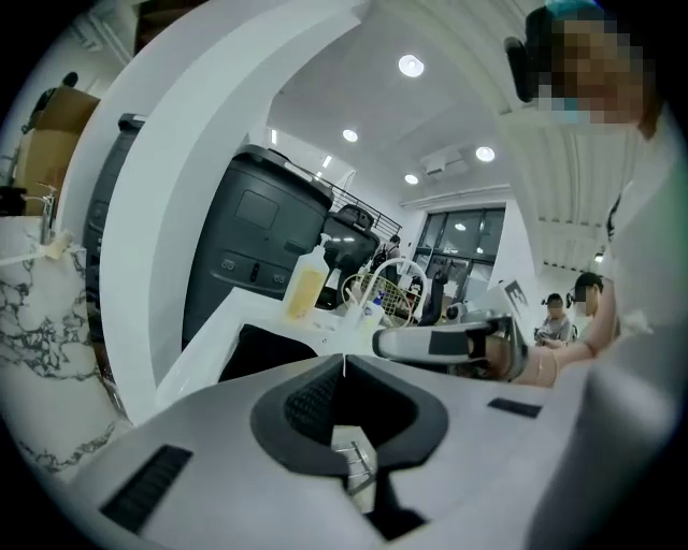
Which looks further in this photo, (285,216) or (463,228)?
(463,228)

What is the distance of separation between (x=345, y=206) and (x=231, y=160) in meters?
0.840

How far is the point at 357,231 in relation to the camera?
47.90 inches

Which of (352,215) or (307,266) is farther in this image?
(352,215)

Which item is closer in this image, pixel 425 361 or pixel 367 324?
pixel 425 361

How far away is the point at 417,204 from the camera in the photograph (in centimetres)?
629.0

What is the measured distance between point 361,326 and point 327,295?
66.6cm

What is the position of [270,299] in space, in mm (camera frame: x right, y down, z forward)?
(-270, 93, 564)

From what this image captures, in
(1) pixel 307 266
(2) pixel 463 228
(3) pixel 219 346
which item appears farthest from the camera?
(2) pixel 463 228

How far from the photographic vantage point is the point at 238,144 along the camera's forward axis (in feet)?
1.418

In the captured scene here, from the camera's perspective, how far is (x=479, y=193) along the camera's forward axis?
4215 millimetres

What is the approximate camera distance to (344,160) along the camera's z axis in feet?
17.543

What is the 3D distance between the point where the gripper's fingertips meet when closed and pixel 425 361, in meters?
0.058

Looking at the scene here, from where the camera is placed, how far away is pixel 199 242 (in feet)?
1.679

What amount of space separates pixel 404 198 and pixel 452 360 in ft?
25.325

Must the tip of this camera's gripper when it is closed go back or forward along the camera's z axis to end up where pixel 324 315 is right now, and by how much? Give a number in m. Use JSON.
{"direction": "forward", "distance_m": 0.560}

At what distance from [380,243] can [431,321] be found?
1201mm

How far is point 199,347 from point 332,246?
1.076 metres

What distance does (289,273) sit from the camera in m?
0.754

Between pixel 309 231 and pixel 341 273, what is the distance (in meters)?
0.569

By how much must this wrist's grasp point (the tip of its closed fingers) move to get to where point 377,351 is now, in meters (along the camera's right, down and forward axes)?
(0.020, 0.010, 0.013)

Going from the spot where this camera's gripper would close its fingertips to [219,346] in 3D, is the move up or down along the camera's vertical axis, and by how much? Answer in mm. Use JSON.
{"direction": "down", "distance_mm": 92}

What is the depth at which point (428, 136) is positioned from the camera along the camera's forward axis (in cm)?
361.4

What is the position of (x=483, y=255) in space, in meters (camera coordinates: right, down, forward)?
(4.646, -0.626, 4.410)

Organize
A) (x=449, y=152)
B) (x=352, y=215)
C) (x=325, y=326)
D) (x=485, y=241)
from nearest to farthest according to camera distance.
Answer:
(x=325, y=326), (x=352, y=215), (x=449, y=152), (x=485, y=241)

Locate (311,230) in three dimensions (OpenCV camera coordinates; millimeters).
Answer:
(-162, -218, 785)

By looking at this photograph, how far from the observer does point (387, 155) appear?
499.5cm
